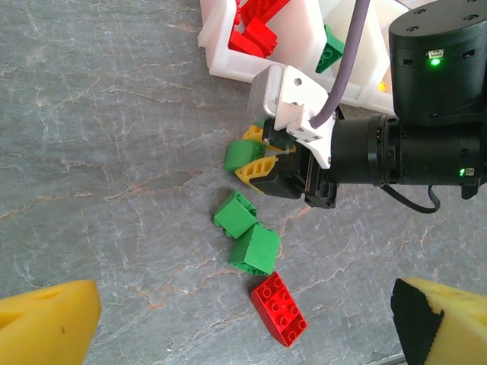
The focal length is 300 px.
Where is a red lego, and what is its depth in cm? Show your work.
Location: (271, 298)
Opposite edges: (263, 320), (295, 301)
Span in pixels = sqrt((295 - 263)**2 + (320 - 301)**2) = 37 px
True span ~ 3.7 cm
Distance = focal length * true span / span in pixels = 300 * 3.7 / 37 = 30.0 cm
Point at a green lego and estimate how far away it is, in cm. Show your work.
Location: (256, 250)
Opposite edges: (236, 240), (275, 257)
Span in pixels = sqrt((275 - 236)**2 + (257 - 240)**2) = 43 px
True span ~ 4.1 cm
Distance = focal length * true span / span in pixels = 300 * 4.1 / 43 = 28.6 cm
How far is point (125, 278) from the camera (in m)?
0.245
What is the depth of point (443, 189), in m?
0.542
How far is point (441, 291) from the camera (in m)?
0.077
